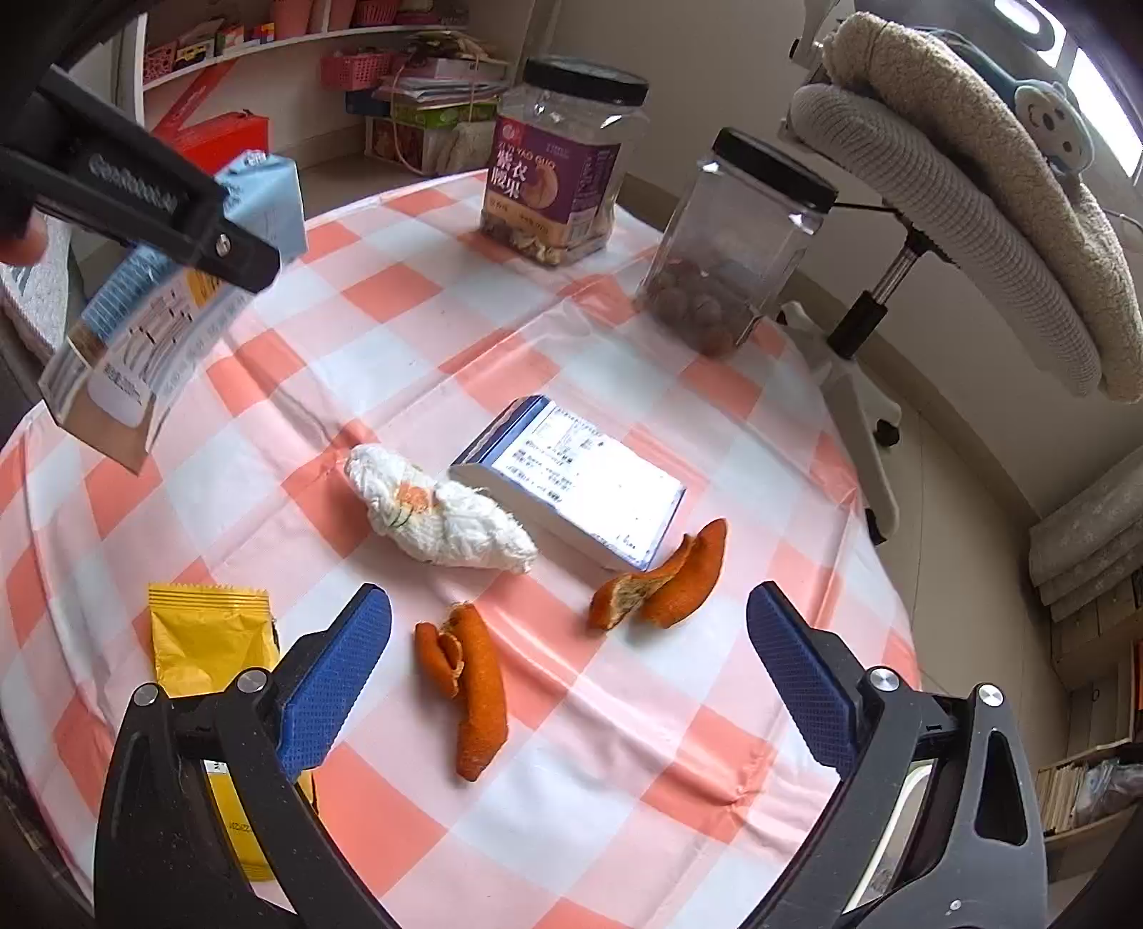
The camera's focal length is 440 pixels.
- Looking at the crumpled white tissue at (436,519), how wide is it?
a) 37 millimeters
b) 19 millimeters
- a
- the depth at the crumpled white tissue at (436,519)?
a) 172 millimeters
b) 271 millimeters
c) 109 millimeters
- a
- Is the yellow wrapper at (211,643) or the labelled cashew jar at (554,165) the nearer one?
a) the yellow wrapper
b) the labelled cashew jar
- a
- Tell me the distance between the labelled cashew jar at (554,165) and the yellow wrapper at (211,643).
a) 41 millimeters
b) 83 millimeters
c) 345 millimeters
d) 170 millimeters
- c
